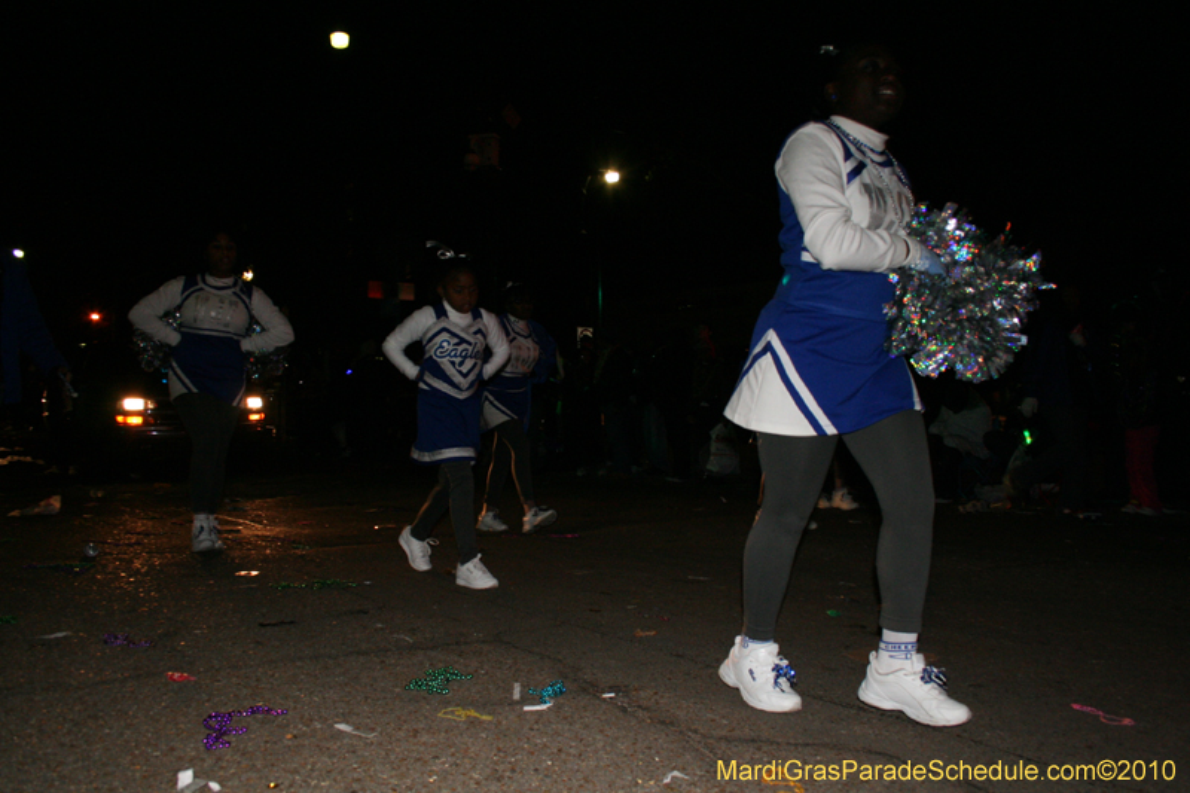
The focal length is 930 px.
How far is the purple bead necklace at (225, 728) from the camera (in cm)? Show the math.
Opposite edges: (203, 725), (287, 711)
True size ≈ 24.9 cm
Size in pixels = sqrt((287 - 203)^2 + (725 - 711)^2) = 85 px
Depth = focal length * true size / size in pixels = 930 * 24.9 / 85 = 272.4 cm
